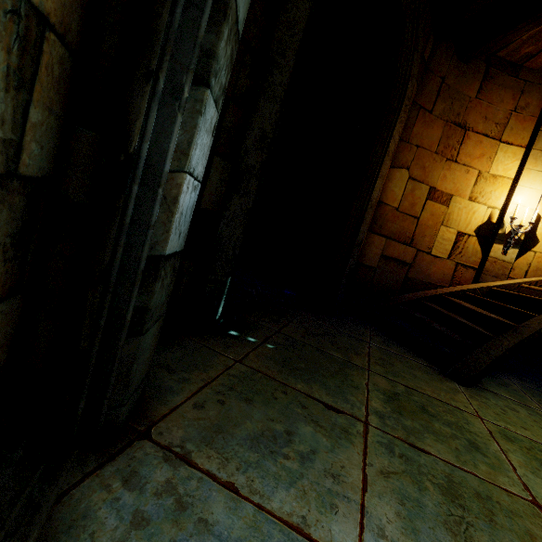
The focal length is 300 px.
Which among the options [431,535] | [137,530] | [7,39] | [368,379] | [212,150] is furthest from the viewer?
[368,379]

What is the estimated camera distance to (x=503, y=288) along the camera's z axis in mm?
5825

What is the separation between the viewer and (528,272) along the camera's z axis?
6.01 meters

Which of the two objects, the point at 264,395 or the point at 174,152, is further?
the point at 264,395

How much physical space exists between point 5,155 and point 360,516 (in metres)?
1.97

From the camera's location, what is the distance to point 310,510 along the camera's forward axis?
140 centimetres

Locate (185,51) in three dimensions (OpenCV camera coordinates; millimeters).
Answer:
(-328, -840, 1124)

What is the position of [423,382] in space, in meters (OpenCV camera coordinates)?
(1.77, 1.30, 3.45)

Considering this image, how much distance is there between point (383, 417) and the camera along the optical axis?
95.4 inches

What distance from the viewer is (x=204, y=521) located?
1211 mm

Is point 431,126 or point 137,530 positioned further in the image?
point 431,126

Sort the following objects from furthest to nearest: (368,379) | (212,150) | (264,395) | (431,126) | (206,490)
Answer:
(431,126) → (368,379) → (212,150) → (264,395) → (206,490)

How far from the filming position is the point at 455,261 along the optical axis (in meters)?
6.29

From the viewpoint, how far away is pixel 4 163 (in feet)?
2.52

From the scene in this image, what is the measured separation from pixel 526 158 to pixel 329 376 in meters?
6.33

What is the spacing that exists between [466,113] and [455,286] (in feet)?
11.5

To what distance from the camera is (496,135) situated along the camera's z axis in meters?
5.92

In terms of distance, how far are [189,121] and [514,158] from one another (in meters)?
7.29

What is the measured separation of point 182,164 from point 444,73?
6558 mm

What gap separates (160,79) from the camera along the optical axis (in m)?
1.08

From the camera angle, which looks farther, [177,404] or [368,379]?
[368,379]

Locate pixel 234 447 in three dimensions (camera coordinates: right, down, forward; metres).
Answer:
(-0.20, 0.96, 1.63)

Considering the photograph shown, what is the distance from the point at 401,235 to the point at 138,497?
239 inches
